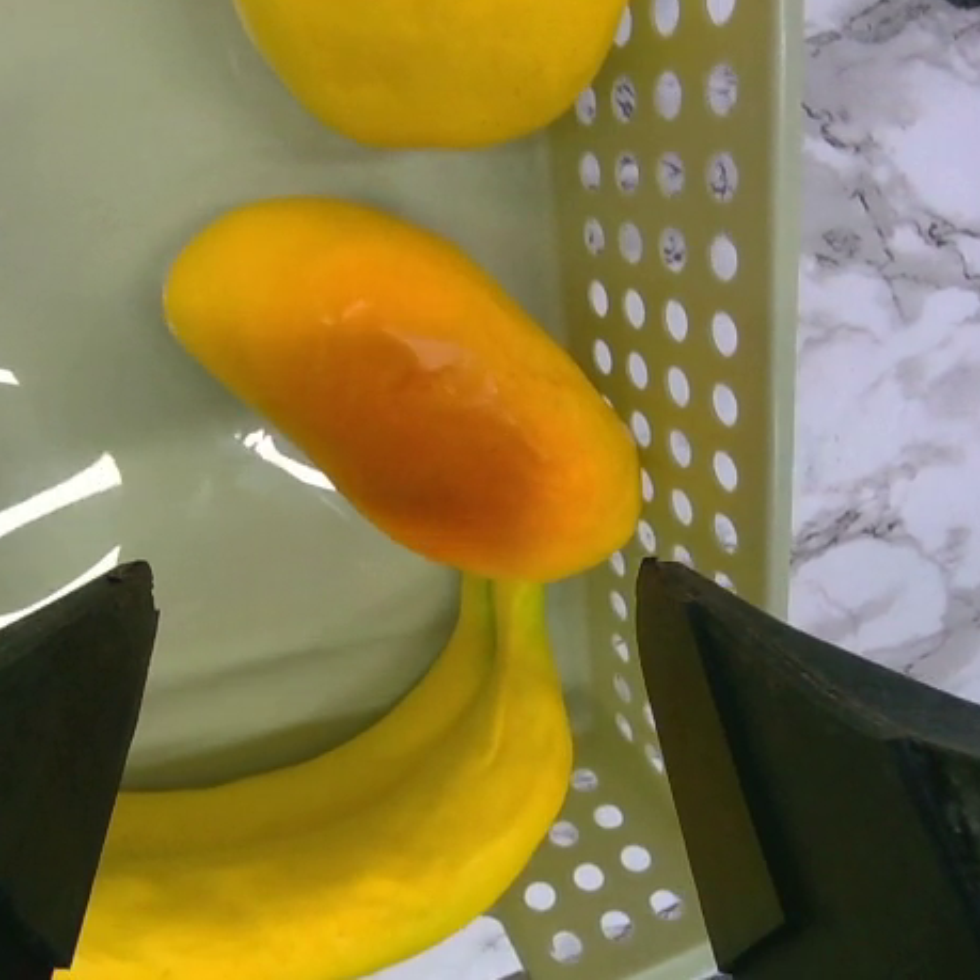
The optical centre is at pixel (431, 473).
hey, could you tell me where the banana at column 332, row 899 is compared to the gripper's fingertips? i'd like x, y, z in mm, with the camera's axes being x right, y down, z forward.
(-17, 76, 38)

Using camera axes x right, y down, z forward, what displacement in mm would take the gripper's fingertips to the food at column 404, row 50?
(2, -86, -18)

